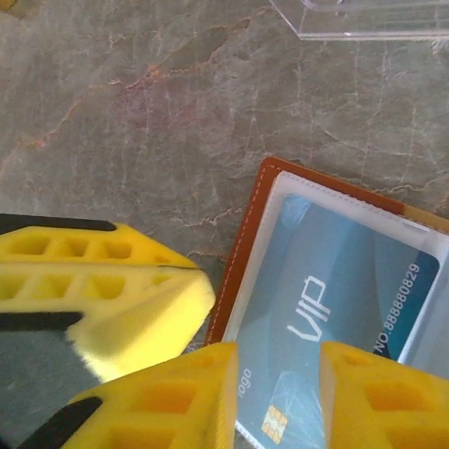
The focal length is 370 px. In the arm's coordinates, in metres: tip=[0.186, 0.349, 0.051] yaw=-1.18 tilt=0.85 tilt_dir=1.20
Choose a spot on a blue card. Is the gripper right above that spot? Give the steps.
Blue card: at (338, 281)
Spot straight below the gripper: (330, 341)
Gap right in the image ≈ 0.003 m
Gap up in the image ≈ 0.018 m
Image right, in the arm's axes = (cos(yaw), sin(yaw)) = (cos(-1.18), sin(-1.18)) = (0.381, -0.925)
Image up, in the arm's axes = (-sin(yaw), cos(yaw)) = (0.925, 0.381)
Move = gap right * image right + gap up * image up = 0.003 * (0.381, -0.925) + 0.018 * (0.925, 0.381) = (0.018, 0.004) m
New position = tip + move = (0.186, 0.349) + (0.018, 0.004) = (0.204, 0.353) m
Distance to move = sqrt(0.018^2 + 0.004^2) = 0.018 m
Lined up (within 0.02 m)? 0.018 < 0.02, so yes
